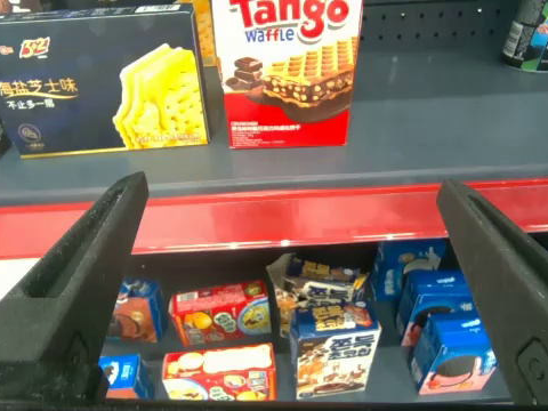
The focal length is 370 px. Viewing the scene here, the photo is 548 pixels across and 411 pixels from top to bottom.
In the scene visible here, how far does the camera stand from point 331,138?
0.919ft

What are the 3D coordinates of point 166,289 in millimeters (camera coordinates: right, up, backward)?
(-159, -123, -541)

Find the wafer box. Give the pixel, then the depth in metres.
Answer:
[290, 70], 0.252 metres

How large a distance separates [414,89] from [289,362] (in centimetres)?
38.2

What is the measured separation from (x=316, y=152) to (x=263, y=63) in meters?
0.073

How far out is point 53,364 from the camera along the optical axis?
0.217ft

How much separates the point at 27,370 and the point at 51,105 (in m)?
0.246

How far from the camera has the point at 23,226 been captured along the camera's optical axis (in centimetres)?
24.0

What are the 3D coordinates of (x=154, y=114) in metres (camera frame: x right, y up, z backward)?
(-0.086, 0.065, -0.268)

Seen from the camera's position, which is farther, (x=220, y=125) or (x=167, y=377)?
(x=167, y=377)

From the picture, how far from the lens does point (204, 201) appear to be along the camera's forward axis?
0.244 m

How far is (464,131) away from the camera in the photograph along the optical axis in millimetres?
291

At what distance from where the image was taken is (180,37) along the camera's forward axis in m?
0.241

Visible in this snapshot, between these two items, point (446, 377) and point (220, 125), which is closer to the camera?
point (220, 125)

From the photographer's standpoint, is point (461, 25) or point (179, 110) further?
point (461, 25)

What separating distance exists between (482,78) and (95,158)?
36.7 cm

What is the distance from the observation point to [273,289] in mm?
531

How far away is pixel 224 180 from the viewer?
0.249 meters
